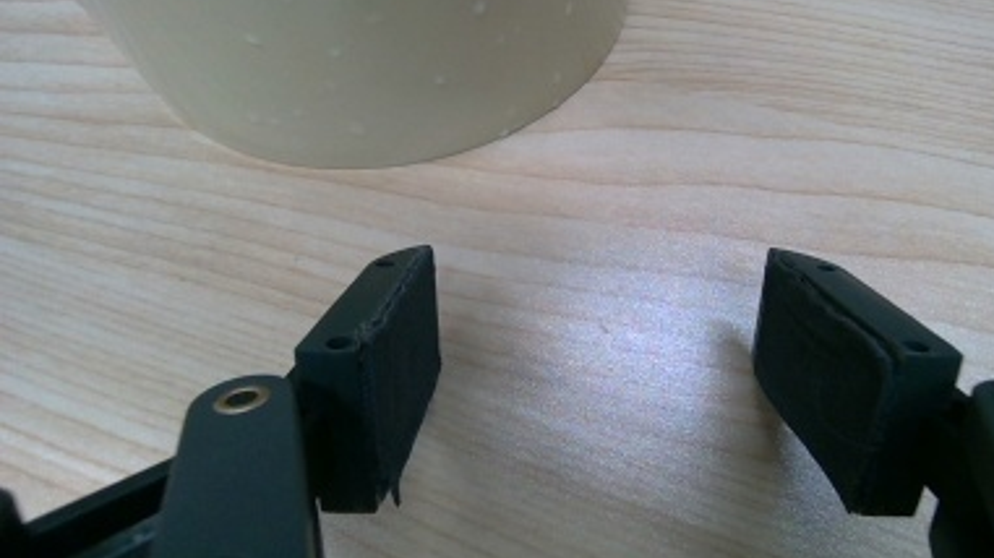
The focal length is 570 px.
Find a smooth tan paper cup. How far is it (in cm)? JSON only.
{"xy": [332, 61], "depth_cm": 9.9}
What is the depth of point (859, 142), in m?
0.13
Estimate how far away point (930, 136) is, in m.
0.13
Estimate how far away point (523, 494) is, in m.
0.10
